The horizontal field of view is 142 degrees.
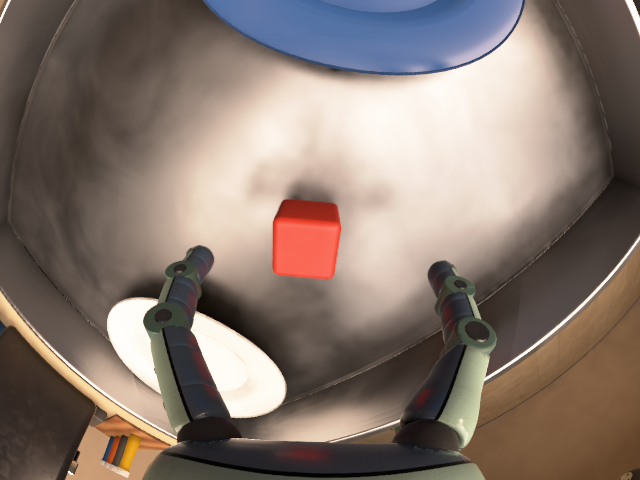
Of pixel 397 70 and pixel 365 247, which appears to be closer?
pixel 397 70

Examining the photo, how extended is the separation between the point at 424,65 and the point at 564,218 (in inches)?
5.95

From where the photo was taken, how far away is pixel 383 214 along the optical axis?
0.129 meters

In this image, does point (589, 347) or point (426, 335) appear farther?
point (589, 347)

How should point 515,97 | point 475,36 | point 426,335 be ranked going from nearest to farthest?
1. point 475,36
2. point 515,97
3. point 426,335

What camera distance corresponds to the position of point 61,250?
0.142 m

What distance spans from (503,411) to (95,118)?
4254 millimetres

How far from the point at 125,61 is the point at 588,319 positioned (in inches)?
135.96

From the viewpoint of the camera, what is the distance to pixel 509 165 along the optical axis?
0.113m

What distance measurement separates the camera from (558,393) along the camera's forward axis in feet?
6.507

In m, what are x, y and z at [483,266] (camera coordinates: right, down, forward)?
(0.105, 0.017, 0.143)

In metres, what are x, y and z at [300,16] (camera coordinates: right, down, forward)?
(-0.008, -0.086, 0.074)

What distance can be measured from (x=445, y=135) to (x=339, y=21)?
0.236 ft

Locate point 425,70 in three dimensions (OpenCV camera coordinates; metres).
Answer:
(0.042, -0.067, 0.081)

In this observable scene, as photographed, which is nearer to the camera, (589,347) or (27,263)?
(27,263)

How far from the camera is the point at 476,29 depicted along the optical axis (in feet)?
0.230

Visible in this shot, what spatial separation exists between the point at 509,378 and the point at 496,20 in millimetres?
3031

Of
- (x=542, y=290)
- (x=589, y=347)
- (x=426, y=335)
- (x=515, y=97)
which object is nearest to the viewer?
(x=515, y=97)

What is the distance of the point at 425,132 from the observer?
109mm

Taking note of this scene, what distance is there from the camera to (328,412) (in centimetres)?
17.6

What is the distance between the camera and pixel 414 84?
0.099m

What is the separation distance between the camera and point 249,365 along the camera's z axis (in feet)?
0.540

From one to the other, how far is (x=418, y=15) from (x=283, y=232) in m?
0.111
